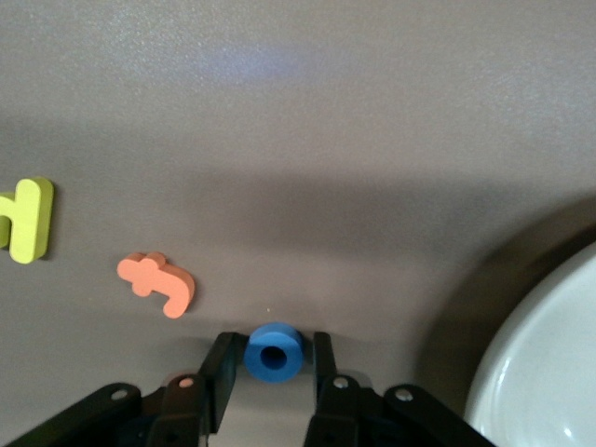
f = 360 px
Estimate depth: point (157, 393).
12.0 centimeters, roughly.
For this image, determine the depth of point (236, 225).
The depth is 14.3 centimeters.
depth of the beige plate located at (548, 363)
Depth: 15.6 centimeters.
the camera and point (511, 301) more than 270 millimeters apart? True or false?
false
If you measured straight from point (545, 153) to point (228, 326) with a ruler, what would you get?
It comes to 14.4 centimeters.
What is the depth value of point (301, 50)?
Close to 12.7 centimeters.
